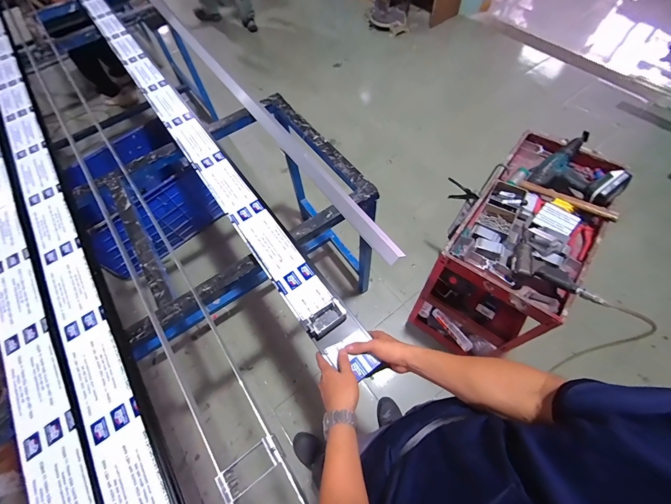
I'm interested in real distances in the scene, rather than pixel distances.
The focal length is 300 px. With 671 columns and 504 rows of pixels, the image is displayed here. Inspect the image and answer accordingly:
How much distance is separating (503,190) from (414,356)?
2.375 ft

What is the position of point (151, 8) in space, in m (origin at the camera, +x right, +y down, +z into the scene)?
(-0.925, -1.226, 1.500)

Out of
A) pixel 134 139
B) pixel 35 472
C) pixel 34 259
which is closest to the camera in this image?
pixel 35 472

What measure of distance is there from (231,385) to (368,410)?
638 millimetres

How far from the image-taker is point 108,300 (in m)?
0.734

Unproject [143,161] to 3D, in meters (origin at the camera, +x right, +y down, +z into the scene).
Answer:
(-0.659, -0.310, 1.022)

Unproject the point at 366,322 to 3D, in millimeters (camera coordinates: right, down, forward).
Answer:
(155, 358, 1507)

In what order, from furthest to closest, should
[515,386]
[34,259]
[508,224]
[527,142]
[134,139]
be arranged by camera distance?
[134,139] → [527,142] → [508,224] → [34,259] → [515,386]

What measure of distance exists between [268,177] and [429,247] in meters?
1.079

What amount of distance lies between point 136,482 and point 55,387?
279 millimetres

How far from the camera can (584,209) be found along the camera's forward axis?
915mm

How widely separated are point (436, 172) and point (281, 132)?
1218 mm

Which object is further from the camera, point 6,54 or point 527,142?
point 6,54

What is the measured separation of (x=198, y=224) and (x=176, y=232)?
122 mm

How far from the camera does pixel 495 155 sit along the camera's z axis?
1.518 meters

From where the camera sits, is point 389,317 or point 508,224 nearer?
point 508,224

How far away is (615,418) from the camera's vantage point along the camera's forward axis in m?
0.264

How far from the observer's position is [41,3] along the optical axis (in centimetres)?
159.2

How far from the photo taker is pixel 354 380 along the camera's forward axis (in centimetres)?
53.7

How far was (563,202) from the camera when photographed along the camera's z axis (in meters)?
0.933

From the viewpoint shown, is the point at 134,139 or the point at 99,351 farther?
the point at 134,139

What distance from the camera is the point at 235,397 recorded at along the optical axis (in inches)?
54.13

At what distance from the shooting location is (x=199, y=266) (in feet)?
5.653
